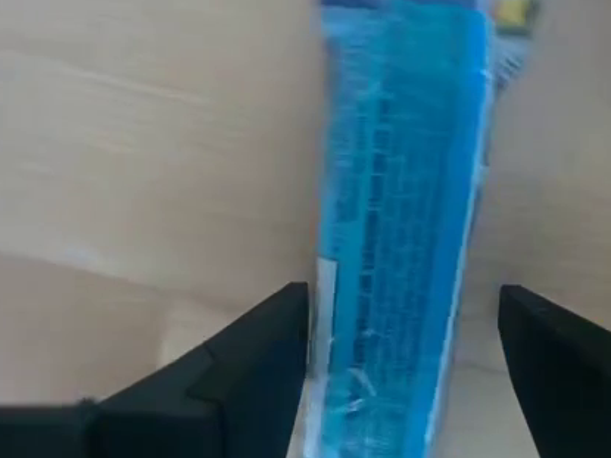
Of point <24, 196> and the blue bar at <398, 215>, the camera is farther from point <24, 196>.
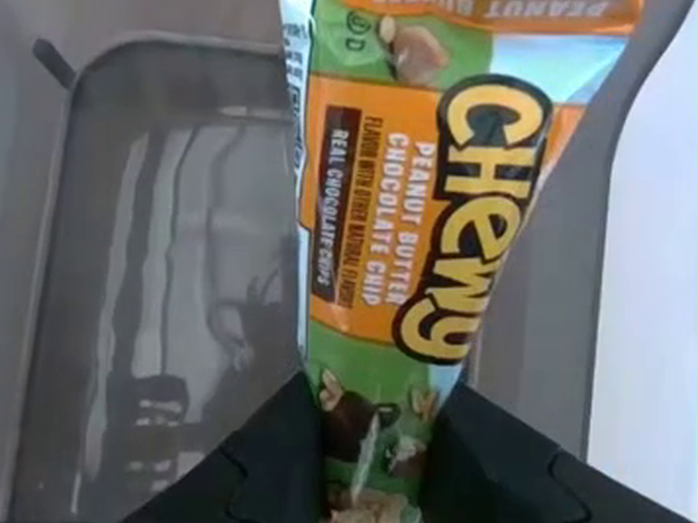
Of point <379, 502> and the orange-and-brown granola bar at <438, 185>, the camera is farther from point <379, 502>.
